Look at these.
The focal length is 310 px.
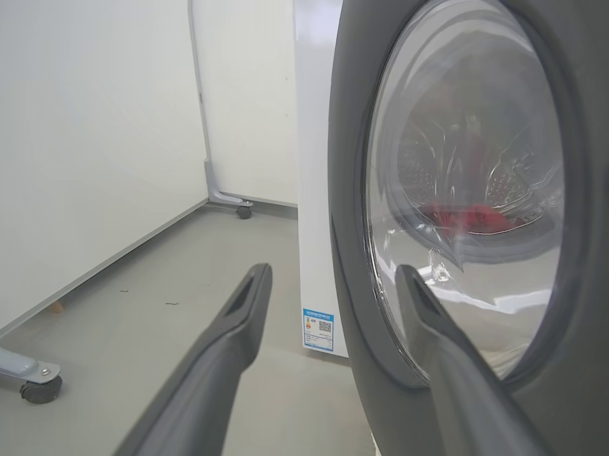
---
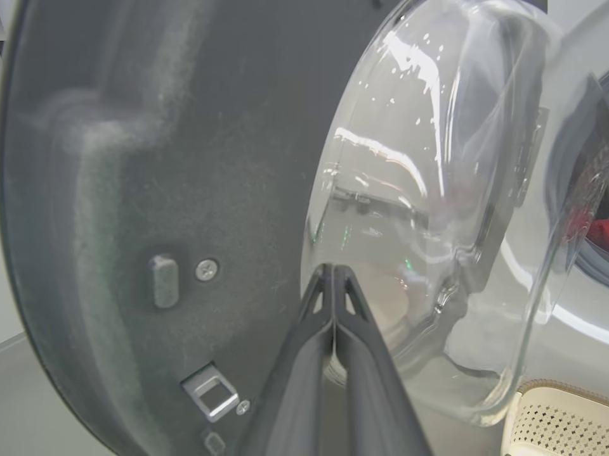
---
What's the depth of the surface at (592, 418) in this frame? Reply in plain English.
The range from the camera to the surface at (592, 418) is 38.7 cm.

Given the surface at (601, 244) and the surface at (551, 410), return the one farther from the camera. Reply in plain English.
Measured from the camera, the farther of the surface at (601, 244) and the surface at (551, 410) is the surface at (551, 410).

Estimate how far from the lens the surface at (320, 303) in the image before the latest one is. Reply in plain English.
Seen from the camera, the surface at (320, 303) in the image before the latest one lies at a depth of 57.8 cm.

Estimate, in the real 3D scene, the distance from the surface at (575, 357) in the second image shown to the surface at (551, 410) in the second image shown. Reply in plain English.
Taking depth into account, the surface at (575, 357) in the second image shown and the surface at (551, 410) in the second image shown are 9.1 cm apart.

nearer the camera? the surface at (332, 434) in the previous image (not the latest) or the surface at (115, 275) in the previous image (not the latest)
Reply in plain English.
Between the surface at (332, 434) in the previous image (not the latest) and the surface at (115, 275) in the previous image (not the latest), the one closer to the camera is the surface at (332, 434) in the previous image (not the latest).

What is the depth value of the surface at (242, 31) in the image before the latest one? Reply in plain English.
The distance from the camera to the surface at (242, 31) in the image before the latest one is 105.0 cm.

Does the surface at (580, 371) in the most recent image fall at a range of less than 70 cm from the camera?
yes

